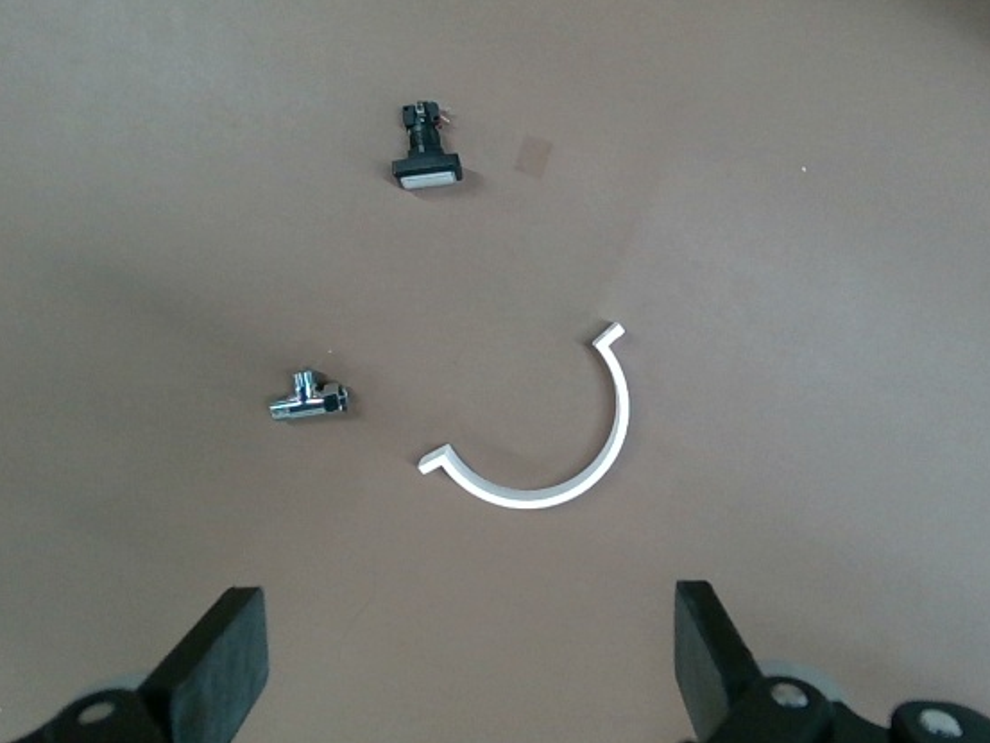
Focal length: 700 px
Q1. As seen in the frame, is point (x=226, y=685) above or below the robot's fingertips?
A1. below

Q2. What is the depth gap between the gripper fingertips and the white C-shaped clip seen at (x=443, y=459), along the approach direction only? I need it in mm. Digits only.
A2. 379

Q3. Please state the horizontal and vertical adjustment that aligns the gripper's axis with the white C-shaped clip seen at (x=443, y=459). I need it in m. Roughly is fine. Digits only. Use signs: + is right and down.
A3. [-0.05, 0.07]

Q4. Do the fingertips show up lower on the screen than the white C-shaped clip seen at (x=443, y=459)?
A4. yes

